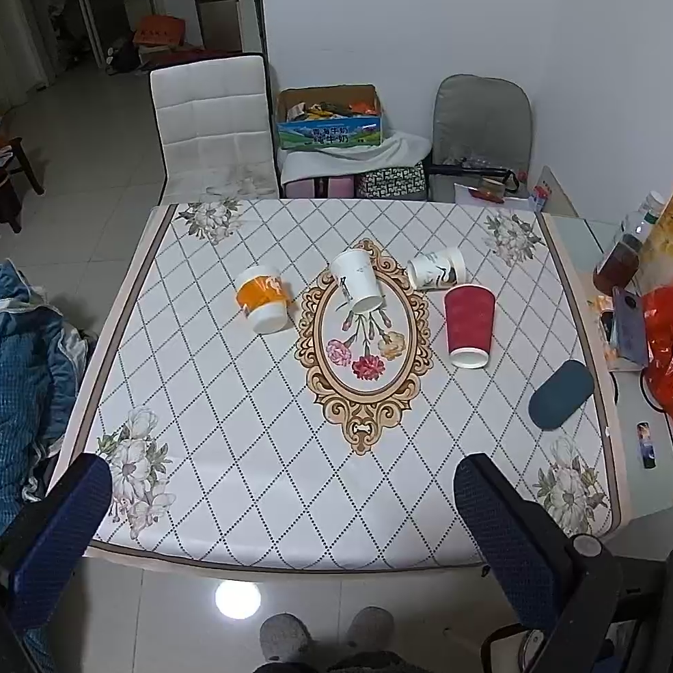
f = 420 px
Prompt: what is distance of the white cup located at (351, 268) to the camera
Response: 67.5 cm

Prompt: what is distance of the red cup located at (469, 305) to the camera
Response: 60.8 cm

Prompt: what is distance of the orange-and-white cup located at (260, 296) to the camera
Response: 64.6 cm

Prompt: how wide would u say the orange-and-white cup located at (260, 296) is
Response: 7.4 cm

